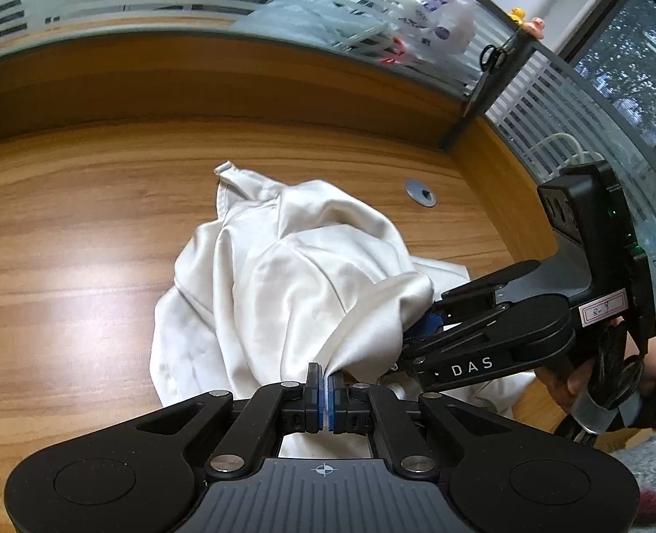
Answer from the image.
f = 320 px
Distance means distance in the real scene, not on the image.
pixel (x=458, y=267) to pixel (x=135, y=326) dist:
377 mm
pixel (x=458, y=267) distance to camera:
403 mm
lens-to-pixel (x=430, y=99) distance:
513 mm
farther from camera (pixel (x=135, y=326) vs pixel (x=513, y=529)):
pixel (x=135, y=326)
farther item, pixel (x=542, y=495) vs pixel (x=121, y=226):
pixel (x=121, y=226)
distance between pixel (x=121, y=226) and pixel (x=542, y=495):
347 mm
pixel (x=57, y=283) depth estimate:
213 mm
